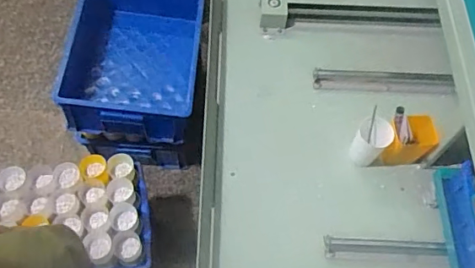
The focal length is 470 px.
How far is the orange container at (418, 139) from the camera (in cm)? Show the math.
Edge pixels: (426, 114), (393, 166)
Actual size ~ 12.0 cm
Size in the image = sqrt((426 - 393)**2 + (166 - 114)**2) = 62 px
Distance from the camera = focal length * actual size / size in the image = 470 * 12.0 / 62 = 91.0 cm
